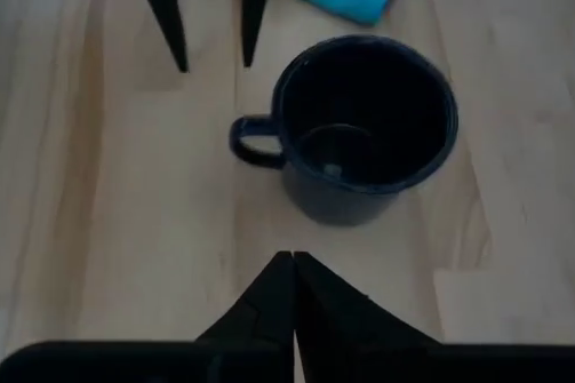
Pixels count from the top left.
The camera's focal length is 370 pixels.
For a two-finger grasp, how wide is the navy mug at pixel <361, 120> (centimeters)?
Approx. 12.8 centimeters

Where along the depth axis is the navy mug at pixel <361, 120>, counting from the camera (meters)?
Approx. 0.273 meters

